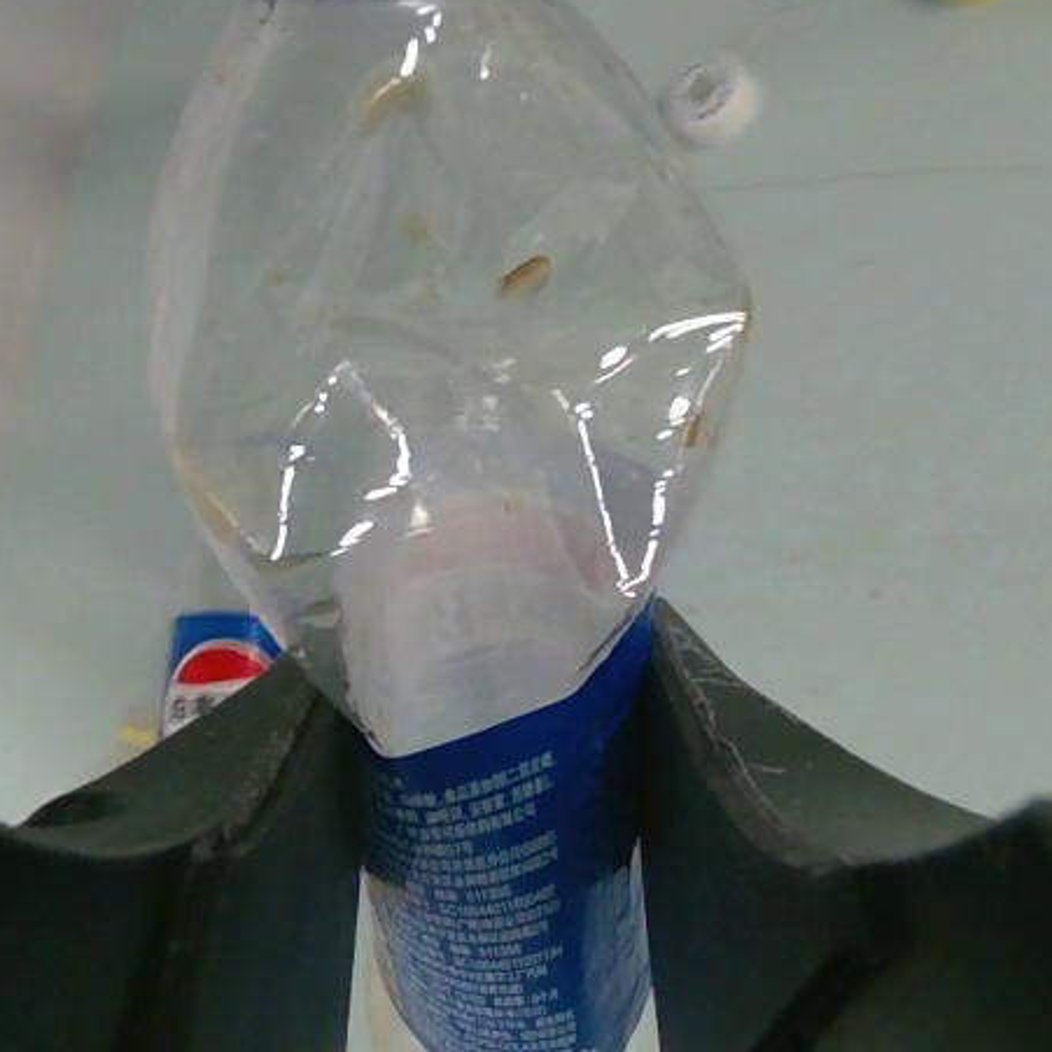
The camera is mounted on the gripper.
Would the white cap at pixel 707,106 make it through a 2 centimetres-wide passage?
No
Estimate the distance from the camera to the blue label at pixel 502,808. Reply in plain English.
The distance between the lens and the blue label at pixel 502,808 is 10.8 centimetres.
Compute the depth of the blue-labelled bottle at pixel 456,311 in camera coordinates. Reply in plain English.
The distance between the lens and the blue-labelled bottle at pixel 456,311 is 9.3 centimetres.
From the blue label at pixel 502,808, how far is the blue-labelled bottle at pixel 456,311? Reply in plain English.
As the crow flies, the blue label at pixel 502,808 to the blue-labelled bottle at pixel 456,311 is 5.3 centimetres.
